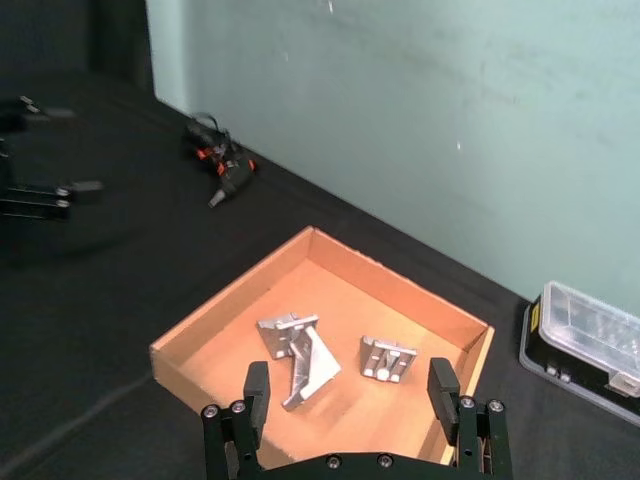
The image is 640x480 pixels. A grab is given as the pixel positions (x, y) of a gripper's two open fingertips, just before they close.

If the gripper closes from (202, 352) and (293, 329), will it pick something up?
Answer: No

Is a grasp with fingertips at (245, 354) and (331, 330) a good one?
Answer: Yes

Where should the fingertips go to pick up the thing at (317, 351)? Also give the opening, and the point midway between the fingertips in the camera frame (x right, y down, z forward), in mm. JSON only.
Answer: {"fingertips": [[256, 367], [334, 345]], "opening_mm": 67, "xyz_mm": [-17, 91, 310]}

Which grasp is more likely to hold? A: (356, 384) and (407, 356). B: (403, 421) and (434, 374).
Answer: A

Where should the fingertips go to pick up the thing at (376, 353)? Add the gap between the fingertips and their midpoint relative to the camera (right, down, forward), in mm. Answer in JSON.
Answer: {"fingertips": [[337, 344], [426, 388]], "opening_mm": 80, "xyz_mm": [51, 103, 323]}

